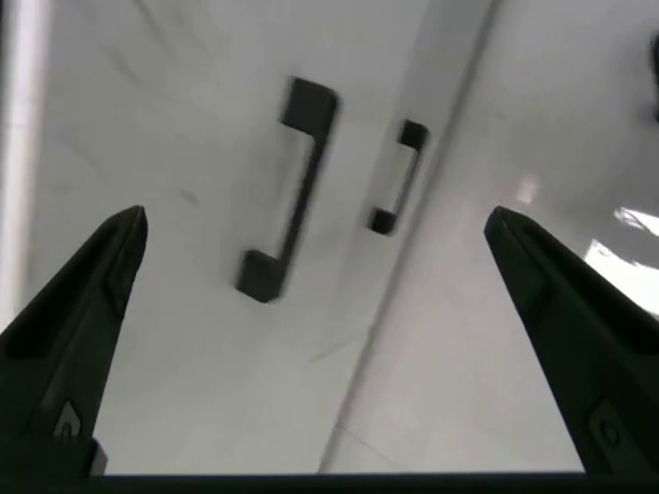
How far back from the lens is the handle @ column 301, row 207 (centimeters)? 21.9 centimeters
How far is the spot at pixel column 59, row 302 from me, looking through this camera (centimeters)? 8.6 centimeters
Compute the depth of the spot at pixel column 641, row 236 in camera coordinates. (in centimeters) 49.5 centimeters
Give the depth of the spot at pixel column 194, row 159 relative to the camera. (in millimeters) 184 millimeters
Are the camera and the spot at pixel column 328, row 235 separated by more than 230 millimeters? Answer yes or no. yes
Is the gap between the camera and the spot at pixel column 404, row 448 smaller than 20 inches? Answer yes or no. no
